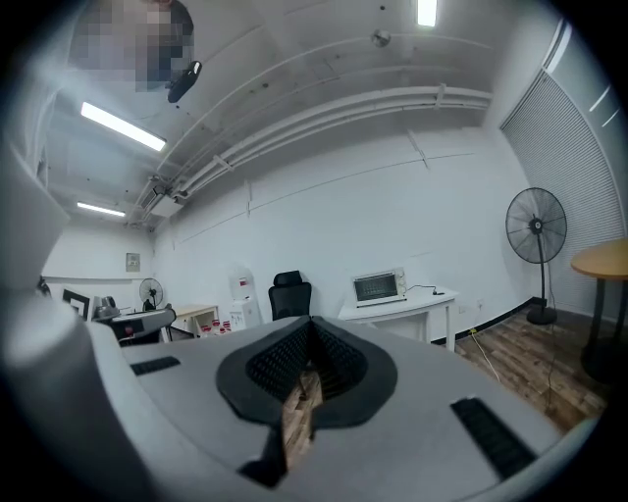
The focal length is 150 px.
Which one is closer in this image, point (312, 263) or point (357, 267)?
point (357, 267)

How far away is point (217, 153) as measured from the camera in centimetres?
228.0

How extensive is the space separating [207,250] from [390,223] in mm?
2885

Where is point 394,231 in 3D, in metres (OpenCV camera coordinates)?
(0.876, -0.161, 1.483)

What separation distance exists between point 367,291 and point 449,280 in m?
1.051

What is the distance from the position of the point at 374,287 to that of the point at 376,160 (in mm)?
1524

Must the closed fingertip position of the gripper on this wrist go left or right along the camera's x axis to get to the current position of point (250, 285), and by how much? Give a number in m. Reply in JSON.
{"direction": "left", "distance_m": 0.859}

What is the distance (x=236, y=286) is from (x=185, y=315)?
37.58 inches

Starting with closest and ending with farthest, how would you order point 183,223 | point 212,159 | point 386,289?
point 386,289, point 212,159, point 183,223

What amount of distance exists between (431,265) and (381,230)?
0.662 metres

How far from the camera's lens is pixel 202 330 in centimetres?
163.7

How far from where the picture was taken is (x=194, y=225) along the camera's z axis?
257.8 centimetres

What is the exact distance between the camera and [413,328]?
4.307ft

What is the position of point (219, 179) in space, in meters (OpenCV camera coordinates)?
(-1.849, -1.312, 2.486)

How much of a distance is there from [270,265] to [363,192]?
4.821 feet

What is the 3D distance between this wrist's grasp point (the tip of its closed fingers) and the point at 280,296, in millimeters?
1688

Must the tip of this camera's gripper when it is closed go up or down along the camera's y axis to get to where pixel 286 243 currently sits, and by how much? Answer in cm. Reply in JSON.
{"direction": "up", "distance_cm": 9.3}

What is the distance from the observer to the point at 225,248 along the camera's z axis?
2192mm

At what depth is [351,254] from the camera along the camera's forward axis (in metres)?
1.603

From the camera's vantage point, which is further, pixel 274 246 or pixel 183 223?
pixel 183 223

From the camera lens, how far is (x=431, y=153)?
1398 mm

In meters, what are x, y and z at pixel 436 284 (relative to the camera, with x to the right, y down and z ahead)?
(1.301, 0.406, 1.293)

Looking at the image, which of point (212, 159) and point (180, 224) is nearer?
point (212, 159)

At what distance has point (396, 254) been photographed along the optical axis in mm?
1456

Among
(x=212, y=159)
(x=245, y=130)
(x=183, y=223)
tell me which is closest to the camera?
(x=245, y=130)

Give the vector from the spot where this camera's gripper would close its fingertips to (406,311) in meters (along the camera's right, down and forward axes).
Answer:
(0.643, 0.390, 0.767)

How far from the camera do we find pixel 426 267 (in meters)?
1.346
